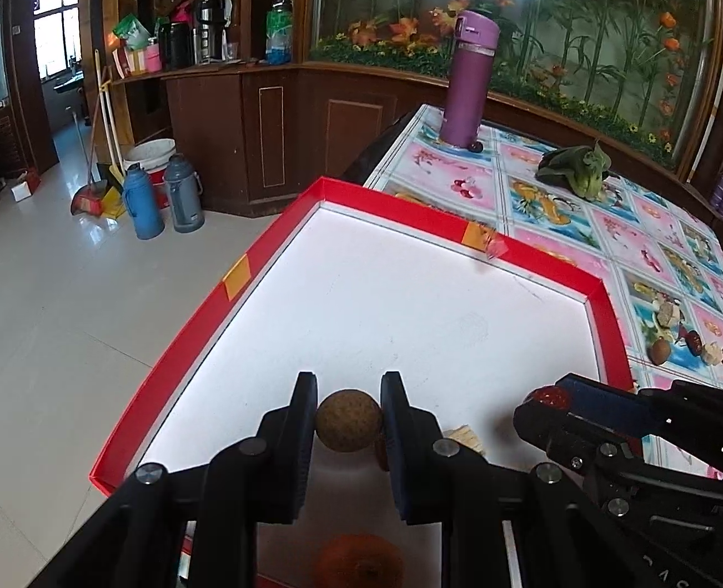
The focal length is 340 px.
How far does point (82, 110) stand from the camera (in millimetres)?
2123

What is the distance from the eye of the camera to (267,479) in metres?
0.069

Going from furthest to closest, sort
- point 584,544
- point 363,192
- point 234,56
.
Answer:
point 234,56 → point 363,192 → point 584,544

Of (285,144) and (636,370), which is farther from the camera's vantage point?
(285,144)

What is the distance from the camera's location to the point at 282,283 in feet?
0.700

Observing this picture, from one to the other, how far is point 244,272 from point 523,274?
0.706 feet

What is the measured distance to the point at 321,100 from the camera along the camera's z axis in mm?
1230

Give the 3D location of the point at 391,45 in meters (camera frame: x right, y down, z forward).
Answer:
(0.127, -0.952, 1.055)

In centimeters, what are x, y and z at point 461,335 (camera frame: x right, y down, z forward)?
(6.3, 2.6, 20.7)

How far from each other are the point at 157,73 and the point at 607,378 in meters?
1.725

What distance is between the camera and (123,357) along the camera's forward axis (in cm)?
94.3

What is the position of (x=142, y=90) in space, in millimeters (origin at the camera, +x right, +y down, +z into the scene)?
(-1169, -1113, 1321)

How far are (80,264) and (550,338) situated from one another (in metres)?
1.770

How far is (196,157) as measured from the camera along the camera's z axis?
4.489 feet

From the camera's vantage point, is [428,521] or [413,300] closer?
[428,521]

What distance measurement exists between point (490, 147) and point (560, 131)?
868 millimetres

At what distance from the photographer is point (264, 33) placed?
107.3 centimetres

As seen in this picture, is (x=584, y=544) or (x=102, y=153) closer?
(x=584, y=544)

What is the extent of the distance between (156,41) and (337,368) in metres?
1.642

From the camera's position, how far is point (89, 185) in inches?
58.13

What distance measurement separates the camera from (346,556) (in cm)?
9.3

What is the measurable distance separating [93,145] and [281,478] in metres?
2.181

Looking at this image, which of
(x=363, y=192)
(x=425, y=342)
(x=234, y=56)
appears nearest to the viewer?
(x=425, y=342)
